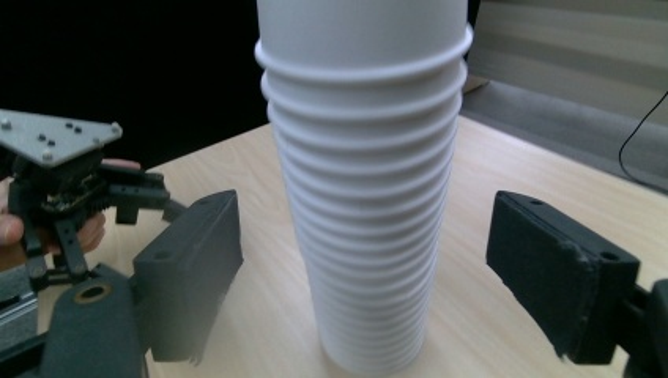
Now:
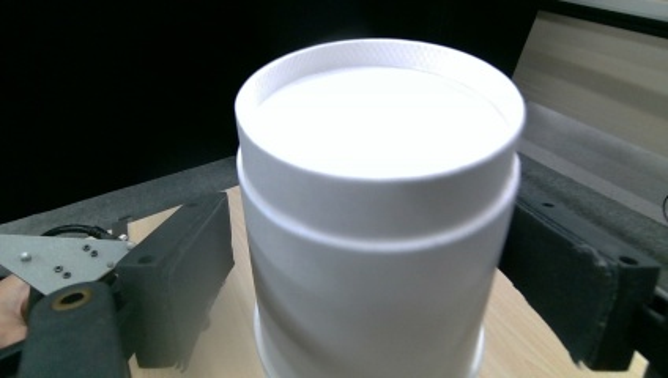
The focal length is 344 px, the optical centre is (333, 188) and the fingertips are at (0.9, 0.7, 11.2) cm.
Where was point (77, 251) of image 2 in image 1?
[61, 128]
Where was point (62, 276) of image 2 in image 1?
[46, 144]
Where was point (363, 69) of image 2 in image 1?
out of view
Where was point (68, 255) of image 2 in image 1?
[51, 129]
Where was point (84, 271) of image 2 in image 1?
[69, 143]
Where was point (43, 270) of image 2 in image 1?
[25, 137]
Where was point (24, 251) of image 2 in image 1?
[4, 118]
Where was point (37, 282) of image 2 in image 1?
[19, 146]
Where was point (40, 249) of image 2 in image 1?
[21, 121]
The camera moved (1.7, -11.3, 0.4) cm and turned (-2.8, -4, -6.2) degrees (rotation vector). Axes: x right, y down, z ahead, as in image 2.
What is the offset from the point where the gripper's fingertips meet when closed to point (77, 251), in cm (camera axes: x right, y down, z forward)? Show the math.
Same point in image 1: (61, 128)
Lens distortion: small
With the camera's turn undone = (61, 128) rotated by (2.8, 4, 6.2) degrees = (104, 87)
Shift in y = 87 - 251 = -164 px
Pixels from centre = 87 - 188 = -101 px
Depth = (focal length * move down - pixels from centre * move ahead) / shift = (344 * (-11.3) - (-101) * 0.4) / (-164) = (-3887.2 - (-40.4)) / (-164) = -3846.8 / (-164) = 23.5 cm
Right of the camera: about -17.7 cm
Down from the camera: about 4.3 cm
Offset = (right, down, depth) - fingertips = (-17.7, 4.3, 23.5) - (0.9, 0.7, 11.2) = (-18.6, 3.6, 12.3) cm
Between the fingers? no
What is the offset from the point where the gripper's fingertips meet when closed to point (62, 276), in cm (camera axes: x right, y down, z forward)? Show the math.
Same point in image 1: (46, 144)
Lens distortion: small
With the camera's turn undone = (46, 144) rotated by (2.8, 4, 6.2) degrees = (89, 101)
Shift in y = 101 - 276 = -175 px
Pixels from centre = 101 - 188 = -87 px
Depth = (focal length * move down - pixels from centre * move ahead) / shift = (344 * (-11.3) - (-87) * 0.4) / (-175) = (-3887.2 - (-34.8)) / (-175) = -3852.4 / (-175) = 22.0 cm
Right of the camera: about -17.5 cm
Down from the camera: about 5.7 cm
Offset = (right, down, depth) - fingertips = (-17.5, 5.7, 22.0) - (0.9, 0.7, 11.2) = (-18.4, 5.0, 10.8) cm
Between the fingers? no
